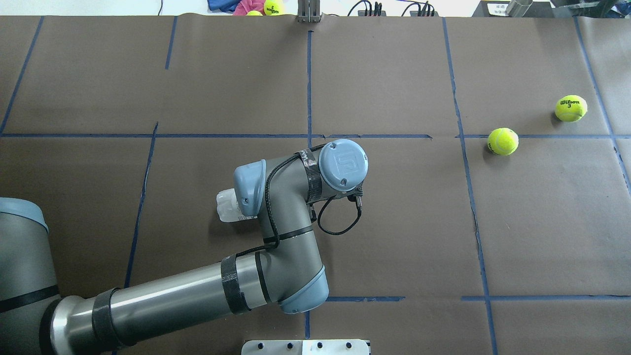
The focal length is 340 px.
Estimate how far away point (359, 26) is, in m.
1.03
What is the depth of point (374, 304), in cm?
75.7
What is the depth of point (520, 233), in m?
0.81
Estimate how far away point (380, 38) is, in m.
1.02
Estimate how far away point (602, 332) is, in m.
0.74
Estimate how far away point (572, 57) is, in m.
0.99
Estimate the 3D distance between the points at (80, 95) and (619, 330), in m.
1.42
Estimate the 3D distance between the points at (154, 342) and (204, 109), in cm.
56.8
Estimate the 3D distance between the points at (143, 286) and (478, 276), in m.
0.68
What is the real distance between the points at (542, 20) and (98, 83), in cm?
129.8
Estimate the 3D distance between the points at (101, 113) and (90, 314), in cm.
64.6
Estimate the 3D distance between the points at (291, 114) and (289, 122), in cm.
2.5
